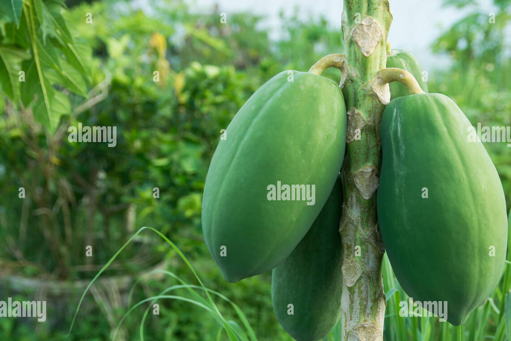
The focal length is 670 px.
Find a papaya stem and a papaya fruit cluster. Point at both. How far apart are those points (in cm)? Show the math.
Papaya stem: at (401, 78), depth ≈ 67.5 cm
Papaya fruit cluster: at (307, 199), depth ≈ 63.4 cm
Gap across the image ≈ 15.6 cm
Depth gap = 67.5 - 63.4 = 4.1 cm
Straight-line distance = √(gap across the image² + depth gap²) = √(15.6² + 4.1²) = 16.1 cm
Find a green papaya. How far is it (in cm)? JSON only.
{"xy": [440, 205], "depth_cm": 62.6}
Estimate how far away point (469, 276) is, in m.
0.635
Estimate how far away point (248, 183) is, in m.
0.627
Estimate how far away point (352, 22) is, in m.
0.688
